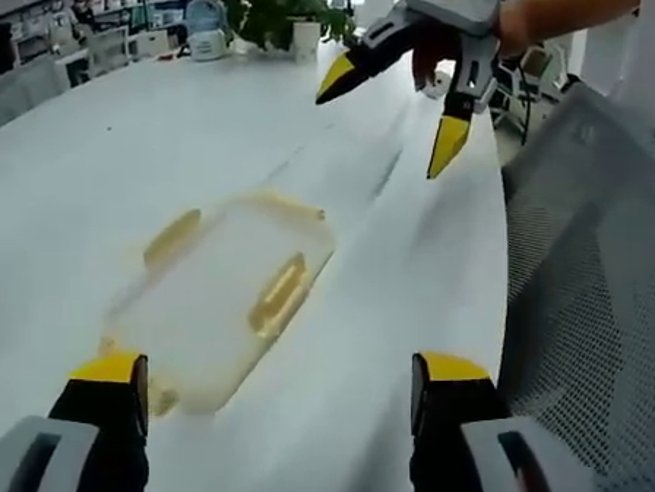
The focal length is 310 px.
Prompt: what is distance of the white table at x=50, y=180 to the camera
A) 157 mm
B) 293 mm
Response: B

Prompt: The spot at pixel x=262, y=13 and the spot at pixel x=493, y=54: which is further from the camera?
A) the spot at pixel x=262, y=13
B) the spot at pixel x=493, y=54
Response: A

Prompt: Depth check: which is nearer the camera, the spot at pixel x=405, y=450 or the spot at pixel x=258, y=223?
A) the spot at pixel x=405, y=450
B) the spot at pixel x=258, y=223
Response: A

Prompt: depth of the spot at pixel x=85, y=173 relative to the spot at pixel x=133, y=324, how much more
A) 191 mm
B) 286 mm
C) 127 mm
Response: C

Prompt: Range to the spot at pixel x=222, y=38?
A) 1325 mm
B) 756 mm
C) 2323 mm
Response: B

Prompt: Please estimate how far the spot at pixel x=133, y=324 lies from the white table at x=50, y=180.
A) 306 mm
B) 946 mm
C) 538 mm
Response: A

